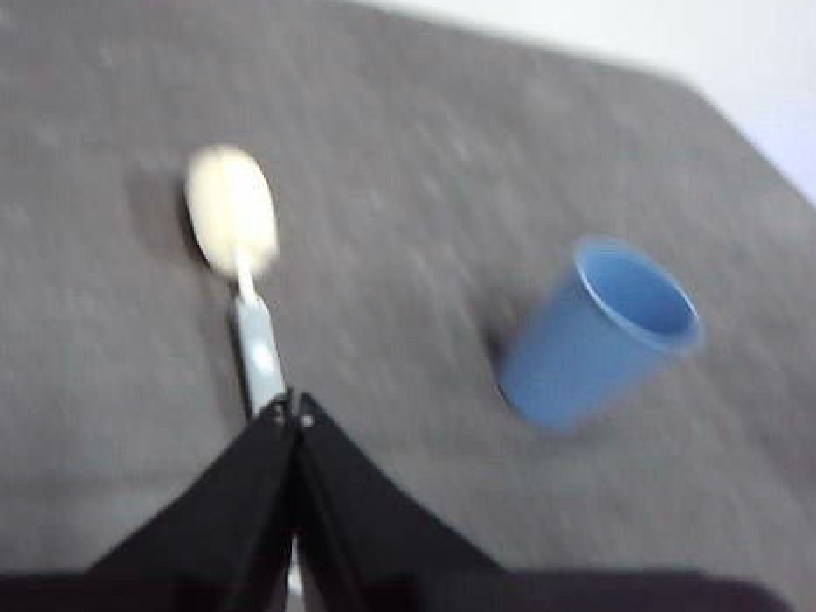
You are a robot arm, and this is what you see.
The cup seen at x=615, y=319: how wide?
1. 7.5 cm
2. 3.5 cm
1
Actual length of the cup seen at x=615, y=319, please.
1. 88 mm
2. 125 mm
2
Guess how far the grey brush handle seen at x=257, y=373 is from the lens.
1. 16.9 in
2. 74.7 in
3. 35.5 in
1
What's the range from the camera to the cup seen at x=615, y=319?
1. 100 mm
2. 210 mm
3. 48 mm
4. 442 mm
4
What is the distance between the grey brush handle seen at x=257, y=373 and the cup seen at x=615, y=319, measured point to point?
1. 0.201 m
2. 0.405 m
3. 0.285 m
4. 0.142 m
1
